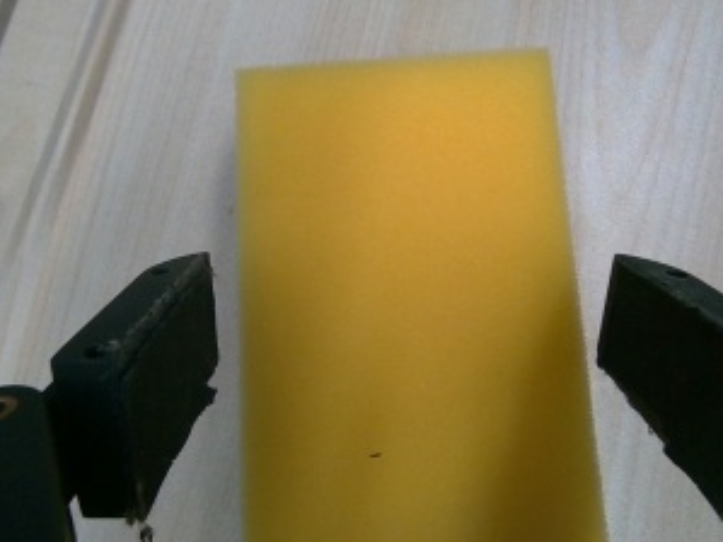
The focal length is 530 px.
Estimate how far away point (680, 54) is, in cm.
15.0
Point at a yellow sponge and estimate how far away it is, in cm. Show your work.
Location: (417, 434)
Edge pixels: (241, 311), (575, 295)
Apparent span = sqrt((575 - 241)**2 + (311 - 295)**2) = 334 px
Physical span ~ 6.7 cm
Depth = focal length * physical span / apparent span = 530 * 6.7 / 334 = 10.6 cm
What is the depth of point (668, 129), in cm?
14.6
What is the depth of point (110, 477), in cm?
6.7
